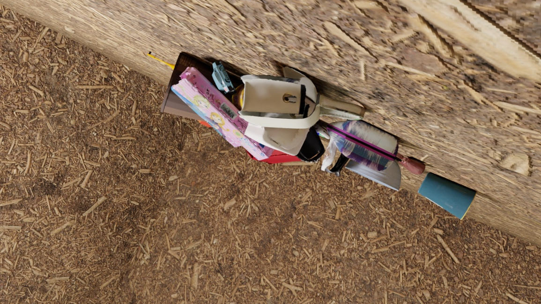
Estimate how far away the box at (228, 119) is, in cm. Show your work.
Opposite edges: (180, 76), (266, 158)
Physical size ≈ 23.4 cm
Size in the image = sqrt((266 - 180)^2 + (158 - 76)^2) = 119 px
Focal length ≈ 430 px
Depth = focal length * physical size / size in the image = 430 * 23.4 / 119 = 84.6 cm
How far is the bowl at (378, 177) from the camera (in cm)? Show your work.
Opposite edges: (348, 161), (400, 183)
Physical size ≈ 14.8 cm
Size in the image = sqrt((400 - 348)^2 + (183 - 161)^2) = 56 px
Depth = focal length * physical size / size in the image = 430 * 14.8 / 56 = 113.6 cm
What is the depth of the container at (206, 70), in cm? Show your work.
Opposite edges: (176, 60), (242, 83)
Physical size ≈ 15.1 cm
Size in the image = sqrt((242 - 176)^2 + (83 - 60)^2) = 70 px
Depth = focal length * physical size / size in the image = 430 * 15.1 / 70 = 92.8 cm
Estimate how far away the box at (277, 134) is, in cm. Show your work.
Opposite edges: (247, 120), (305, 141)
Physical size ≈ 10.5 cm
Size in the image = sqrt((305 - 247)^2 + (141 - 120)^2) = 62 px
Depth = focal length * physical size / size in the image = 430 * 10.5 / 62 = 72.8 cm
